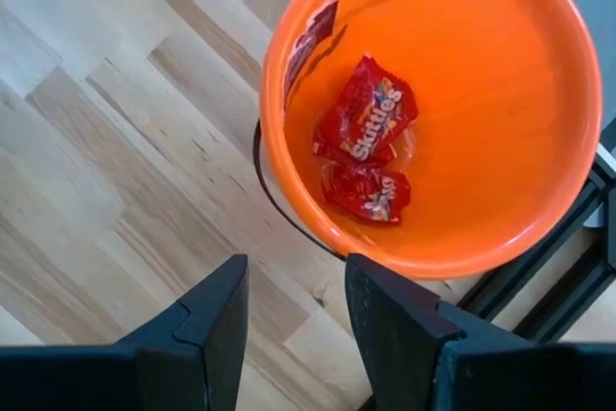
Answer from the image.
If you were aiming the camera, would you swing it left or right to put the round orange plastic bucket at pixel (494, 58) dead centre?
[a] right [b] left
a
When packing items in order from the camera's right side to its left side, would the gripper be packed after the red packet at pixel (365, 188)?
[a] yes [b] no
a
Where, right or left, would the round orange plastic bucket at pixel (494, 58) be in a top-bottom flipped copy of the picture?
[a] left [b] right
b
